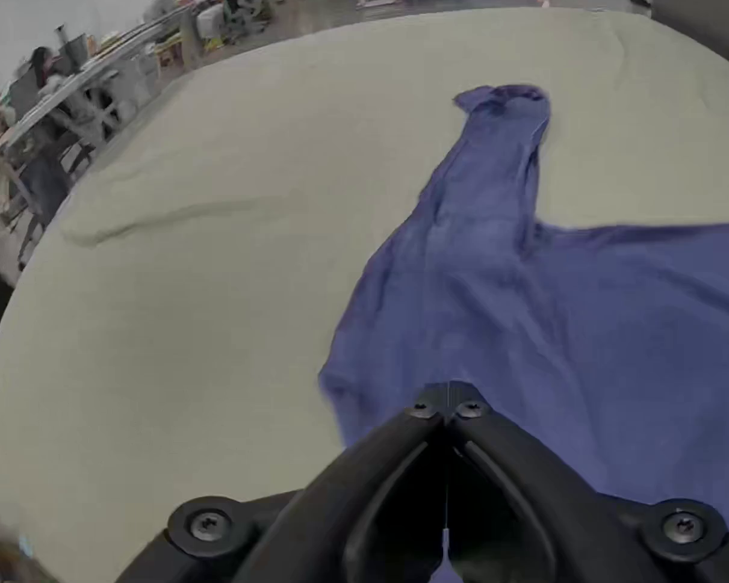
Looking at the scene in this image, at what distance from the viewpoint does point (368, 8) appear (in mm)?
3153

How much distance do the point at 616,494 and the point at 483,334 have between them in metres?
0.167

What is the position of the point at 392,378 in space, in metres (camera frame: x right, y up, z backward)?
(0.021, -0.070, -0.271)

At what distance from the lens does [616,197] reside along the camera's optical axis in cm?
30.4

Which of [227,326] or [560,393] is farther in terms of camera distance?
[227,326]

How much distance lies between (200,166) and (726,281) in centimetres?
77.7

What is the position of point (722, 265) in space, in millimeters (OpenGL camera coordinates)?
(360, 9, -217)

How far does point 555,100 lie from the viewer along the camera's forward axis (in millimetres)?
434

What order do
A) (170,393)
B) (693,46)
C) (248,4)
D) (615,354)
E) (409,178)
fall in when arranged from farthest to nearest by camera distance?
(248,4) → (693,46) → (409,178) → (170,393) → (615,354)

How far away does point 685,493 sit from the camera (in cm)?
14.8

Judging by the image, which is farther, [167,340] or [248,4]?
[248,4]

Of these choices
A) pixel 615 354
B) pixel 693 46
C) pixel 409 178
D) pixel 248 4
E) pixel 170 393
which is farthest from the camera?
pixel 248 4

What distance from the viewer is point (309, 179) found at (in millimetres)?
447

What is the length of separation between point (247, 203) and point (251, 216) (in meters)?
0.031

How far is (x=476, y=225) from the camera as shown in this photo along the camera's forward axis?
1.088 ft

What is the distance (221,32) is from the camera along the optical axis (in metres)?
3.350

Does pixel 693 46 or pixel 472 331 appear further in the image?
pixel 693 46

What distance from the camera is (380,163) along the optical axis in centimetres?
43.0

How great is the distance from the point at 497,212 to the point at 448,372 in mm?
180

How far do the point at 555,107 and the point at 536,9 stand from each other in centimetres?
79.5

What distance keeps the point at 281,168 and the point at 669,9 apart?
56.11 inches

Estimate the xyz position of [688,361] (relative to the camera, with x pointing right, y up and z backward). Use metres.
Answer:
(0.261, -0.074, -0.195)

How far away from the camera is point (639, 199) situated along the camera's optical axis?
0.293 metres
